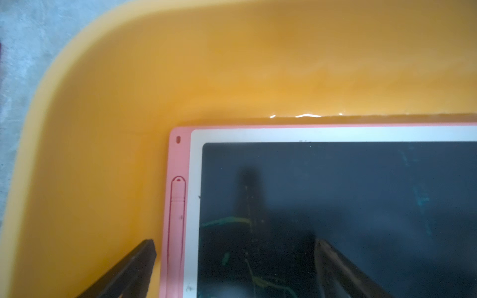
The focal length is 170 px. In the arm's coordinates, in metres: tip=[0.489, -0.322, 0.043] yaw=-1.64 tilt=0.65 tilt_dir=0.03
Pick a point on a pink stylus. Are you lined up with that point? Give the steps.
Pink stylus: at (178, 186)
Where the gripper would land if it went straight down: (236, 240)
Error right in the picture ~ -0.038 m
Error up in the picture ~ 0.030 m
Picture right, in the arm's axes = (cos(yaw), sin(yaw)) = (cos(-1.64), sin(-1.64)) = (-0.069, -0.998)
Picture up, in the arm's axes = (-sin(yaw), cos(yaw)) = (0.998, -0.069)
Move = error right * picture right + error up * picture up = -0.038 * (-0.069, -0.998) + 0.030 * (0.998, -0.069) = (0.033, 0.036) m
Target = tip + move = (0.489, -0.322) + (0.033, 0.036) = (0.522, -0.286) m
Length of the move = sqrt(0.033**2 + 0.036**2) = 0.049 m
Lined up (within 0.02 m)? 0.049 >= 0.02, so no
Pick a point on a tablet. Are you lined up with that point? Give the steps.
Tablet: at (373, 188)
Where the gripper would land if it went straight down: (236, 240)
Error right in the picture ~ 0.085 m
Error up in the picture ~ 0.030 m
Picture right, in the arm's axes = (cos(yaw), sin(yaw)) = (cos(-1.64), sin(-1.64)) = (-0.069, -0.998)
Picture up, in the arm's axes = (-sin(yaw), cos(yaw)) = (0.998, -0.069)
Move = error right * picture right + error up * picture up = 0.085 * (-0.069, -0.998) + 0.030 * (0.998, -0.069) = (0.024, -0.087) m
Target = tip + move = (0.489, -0.322) + (0.024, -0.087) = (0.513, -0.409) m
Length of the move = sqrt(0.024**2 + (-0.087)**2) = 0.090 m
Lined up (within 0.02 m)? 0.090 >= 0.02, so no
